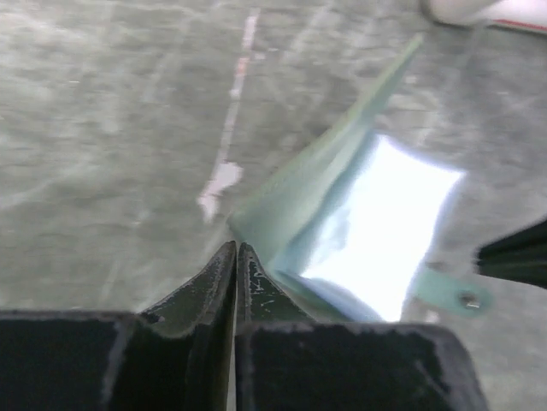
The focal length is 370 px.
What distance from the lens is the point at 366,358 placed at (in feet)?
0.11

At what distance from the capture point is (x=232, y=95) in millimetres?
188

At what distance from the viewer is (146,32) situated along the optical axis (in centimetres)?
16.7

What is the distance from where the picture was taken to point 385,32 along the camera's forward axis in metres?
0.24

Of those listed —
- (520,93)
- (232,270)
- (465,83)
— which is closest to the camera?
(232,270)

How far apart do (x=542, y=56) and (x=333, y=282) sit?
0.28 metres

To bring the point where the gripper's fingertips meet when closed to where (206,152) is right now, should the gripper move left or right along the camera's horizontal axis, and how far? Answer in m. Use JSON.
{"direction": "left", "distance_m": 0.019}

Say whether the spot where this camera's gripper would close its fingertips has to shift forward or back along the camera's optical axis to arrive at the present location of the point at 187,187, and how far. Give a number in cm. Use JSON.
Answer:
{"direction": "forward", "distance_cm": 2.8}

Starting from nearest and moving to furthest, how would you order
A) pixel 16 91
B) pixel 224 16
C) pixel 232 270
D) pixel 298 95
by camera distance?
pixel 232 270 → pixel 16 91 → pixel 224 16 → pixel 298 95

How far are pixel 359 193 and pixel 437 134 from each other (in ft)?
0.32

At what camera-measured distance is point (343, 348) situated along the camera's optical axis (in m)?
0.03

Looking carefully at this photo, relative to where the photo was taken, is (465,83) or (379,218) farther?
(465,83)

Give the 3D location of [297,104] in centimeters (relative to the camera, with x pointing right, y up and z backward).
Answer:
(1.3, 5.6, -20.6)

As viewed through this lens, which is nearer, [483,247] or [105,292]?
[105,292]

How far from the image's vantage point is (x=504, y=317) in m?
0.30

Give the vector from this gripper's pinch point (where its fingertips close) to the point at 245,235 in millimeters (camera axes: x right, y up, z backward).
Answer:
(0, 4, -36)

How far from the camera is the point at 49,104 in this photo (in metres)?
0.15

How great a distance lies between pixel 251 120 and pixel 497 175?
8.25 inches

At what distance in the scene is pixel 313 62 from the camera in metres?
0.21

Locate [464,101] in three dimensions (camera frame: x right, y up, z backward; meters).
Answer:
(0.137, 0.075, -0.273)

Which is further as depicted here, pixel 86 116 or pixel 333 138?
pixel 333 138

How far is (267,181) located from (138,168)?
2.63 inches

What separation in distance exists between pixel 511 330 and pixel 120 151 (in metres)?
0.32

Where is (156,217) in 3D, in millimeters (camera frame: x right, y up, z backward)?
(-55, -5, -170)

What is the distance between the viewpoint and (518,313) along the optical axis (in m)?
0.30

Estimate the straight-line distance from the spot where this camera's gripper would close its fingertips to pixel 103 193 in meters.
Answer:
0.07

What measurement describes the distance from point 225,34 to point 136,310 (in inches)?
5.56
